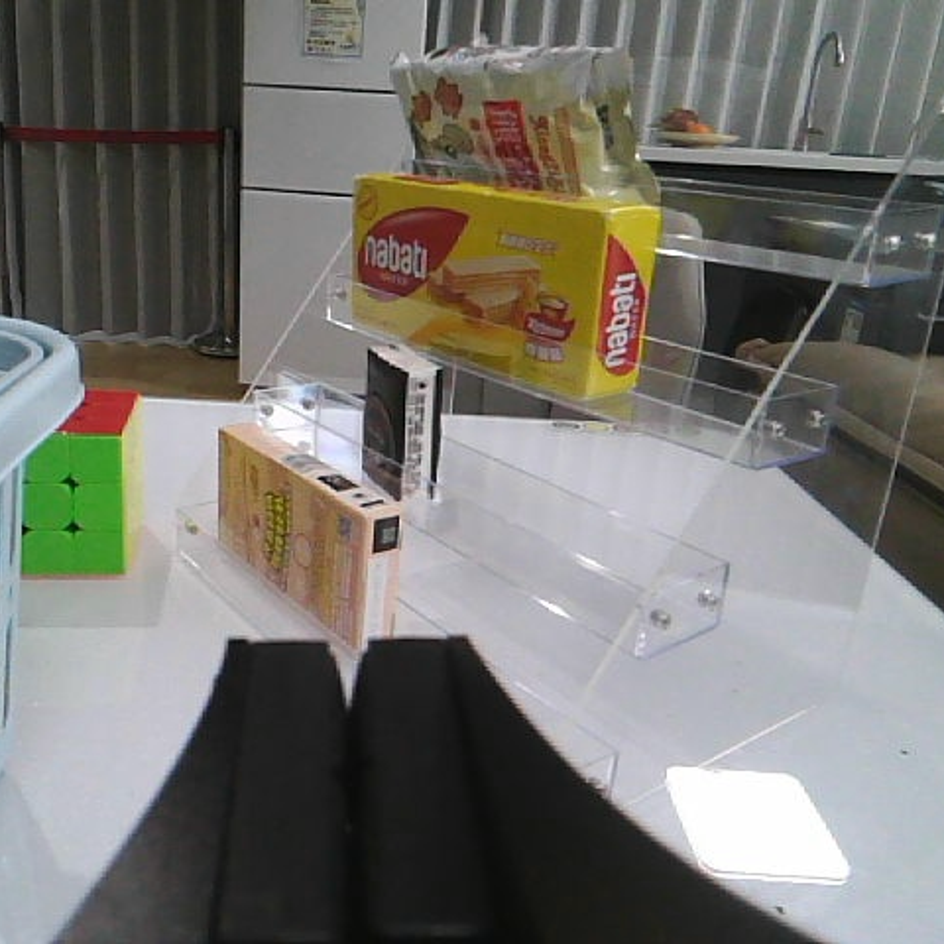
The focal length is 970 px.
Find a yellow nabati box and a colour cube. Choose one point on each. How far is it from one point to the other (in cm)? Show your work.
Yellow nabati box: at (522, 284), depth ≈ 48.3 cm
Colour cube: at (85, 490), depth ≈ 56.1 cm
Offset in the image plane ≈ 26.0 cm
Depth offset = 56.1 − 48.3 = 7.8 cm
Total distance = √(offset in the image plane² + depth offset²) = √(26.0² + 7.8²) = 27.1 cm
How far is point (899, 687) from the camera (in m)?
0.514
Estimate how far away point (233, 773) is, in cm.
8.7
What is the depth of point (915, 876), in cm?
38.3
